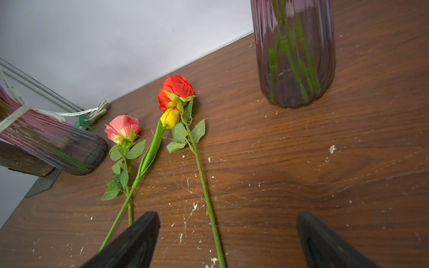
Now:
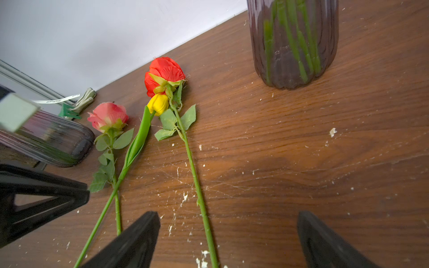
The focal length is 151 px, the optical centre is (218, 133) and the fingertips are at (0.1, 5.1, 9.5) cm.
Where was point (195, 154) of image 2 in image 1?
[204, 165]
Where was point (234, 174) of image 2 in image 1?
[242, 186]
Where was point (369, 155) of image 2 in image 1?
[365, 172]
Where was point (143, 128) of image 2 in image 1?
[156, 140]
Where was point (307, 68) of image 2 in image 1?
[308, 90]
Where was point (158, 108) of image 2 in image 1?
[169, 122]
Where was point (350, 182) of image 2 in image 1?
[348, 195]
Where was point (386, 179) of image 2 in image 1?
[381, 194]
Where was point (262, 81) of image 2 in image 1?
[267, 99]
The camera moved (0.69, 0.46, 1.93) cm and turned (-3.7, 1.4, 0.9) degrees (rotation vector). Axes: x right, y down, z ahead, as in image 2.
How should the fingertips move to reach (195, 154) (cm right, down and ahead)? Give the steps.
In image 1: (204, 165)
Lens distortion: small
With the camera's turn undone = (204, 165) rotated by (3.7, -1.4, -0.9) degrees = (201, 155)
Disparity in x = 201 - 195 = 6 px, too small to triangulate
Estimated depth ≈ 22.8 cm
Right of the camera ≈ -3.6 cm
Down from the camera ≈ 2.9 cm
Offset = (right, down, depth) - fingertips = (-3.6, 2.9, 22.8) - (0.1, 5.1, 9.5) = (-3.7, -2.2, 13.3) cm
Between the fingers? no
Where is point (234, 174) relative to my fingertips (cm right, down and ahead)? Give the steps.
In image 1: (242, 186)
Lens distortion: small
With the camera's turn undone = (242, 186) rotated by (3.7, -1.4, -0.9) degrees = (239, 175)
Disparity in x = 239 - 234 = 5 px, too small to triangulate
Estimated depth ≈ 18.5 cm
Right of the camera ≈ 2.0 cm
Down from the camera ≈ 4.7 cm
Offset = (right, down, depth) - fingertips = (2.0, 4.7, 18.5) - (0.1, 5.1, 9.5) = (1.9, -0.4, 9.0) cm
Between the fingers? no
